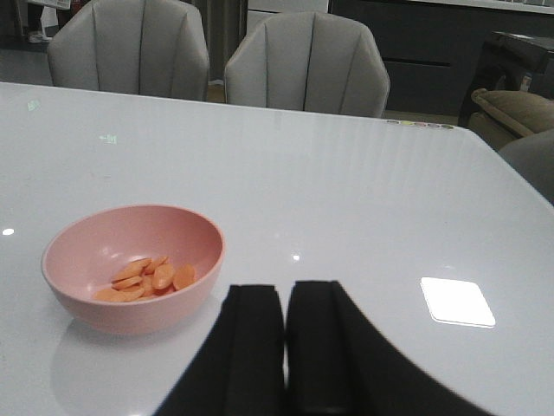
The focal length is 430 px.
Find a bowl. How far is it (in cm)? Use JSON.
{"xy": [99, 244], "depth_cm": 37.6}
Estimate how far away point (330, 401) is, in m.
0.08
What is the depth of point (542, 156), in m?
0.70
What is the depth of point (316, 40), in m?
1.30
